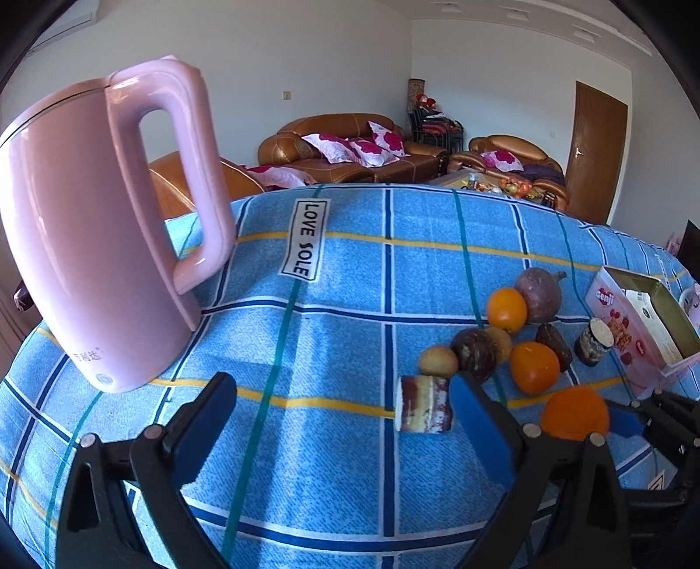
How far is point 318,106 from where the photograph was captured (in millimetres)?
2237

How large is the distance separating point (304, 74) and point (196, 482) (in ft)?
9.619

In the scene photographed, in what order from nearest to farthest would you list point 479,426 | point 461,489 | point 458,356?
point 479,426
point 461,489
point 458,356

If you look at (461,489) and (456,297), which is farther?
(456,297)

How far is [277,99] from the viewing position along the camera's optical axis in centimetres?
187.9

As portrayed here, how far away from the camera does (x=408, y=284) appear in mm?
225

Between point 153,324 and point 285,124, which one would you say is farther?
point 285,124

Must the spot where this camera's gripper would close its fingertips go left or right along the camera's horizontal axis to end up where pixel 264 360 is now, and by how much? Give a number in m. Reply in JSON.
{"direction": "left", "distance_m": 0.053}

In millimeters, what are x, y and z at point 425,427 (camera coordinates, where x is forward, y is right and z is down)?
(121, 42, 65)

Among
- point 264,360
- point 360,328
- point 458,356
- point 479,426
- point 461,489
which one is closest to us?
point 479,426

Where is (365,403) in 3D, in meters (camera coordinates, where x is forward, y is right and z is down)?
(0.149, 0.014, 0.061)

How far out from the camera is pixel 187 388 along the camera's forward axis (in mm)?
151

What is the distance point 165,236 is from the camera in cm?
16.2

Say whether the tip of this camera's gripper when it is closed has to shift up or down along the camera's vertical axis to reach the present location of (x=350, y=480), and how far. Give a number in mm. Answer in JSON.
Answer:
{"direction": "down", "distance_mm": 56}

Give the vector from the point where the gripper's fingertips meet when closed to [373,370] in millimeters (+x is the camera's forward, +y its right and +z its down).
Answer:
(38, 21, 11)

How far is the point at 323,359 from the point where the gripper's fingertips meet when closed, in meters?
0.042

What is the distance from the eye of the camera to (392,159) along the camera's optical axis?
2261 millimetres

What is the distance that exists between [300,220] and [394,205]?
0.098 metres

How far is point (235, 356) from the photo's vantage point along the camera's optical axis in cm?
17.7

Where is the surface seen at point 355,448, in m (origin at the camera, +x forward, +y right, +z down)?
(0.127, 0.007, 0.079)

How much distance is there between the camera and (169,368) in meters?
0.172

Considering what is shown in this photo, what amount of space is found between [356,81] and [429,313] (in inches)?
133.43

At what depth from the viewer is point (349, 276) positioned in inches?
8.87

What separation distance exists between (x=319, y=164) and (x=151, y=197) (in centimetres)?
193.2

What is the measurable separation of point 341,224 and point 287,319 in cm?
10.9

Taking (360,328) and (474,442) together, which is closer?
(474,442)

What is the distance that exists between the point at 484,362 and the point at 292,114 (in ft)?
8.850
